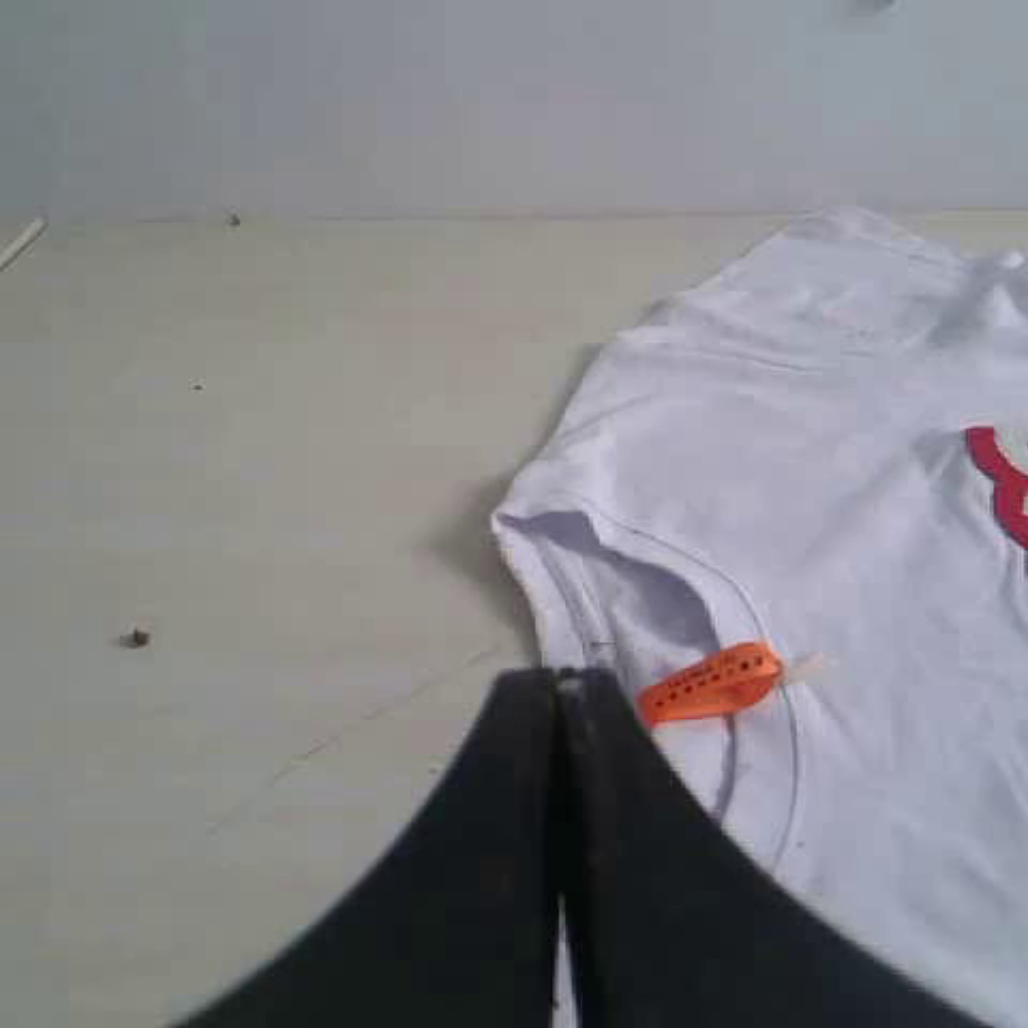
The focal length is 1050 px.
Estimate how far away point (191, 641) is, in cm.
35.8
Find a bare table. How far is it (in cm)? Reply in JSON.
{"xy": [187, 474], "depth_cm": 43.4}
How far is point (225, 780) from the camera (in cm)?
31.2
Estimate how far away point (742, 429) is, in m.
0.453
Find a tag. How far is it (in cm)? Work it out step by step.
Pixel: (714, 682)
Edges: (699, 663), (726, 716)
Apparent size = √((726 − 699)² + (716 − 663)²) = 59 px
True size ≈ 1.8 cm
Distance from the camera = focal length × true size / apparent size = 1050 × 1.8 / 59 = 32.0 cm
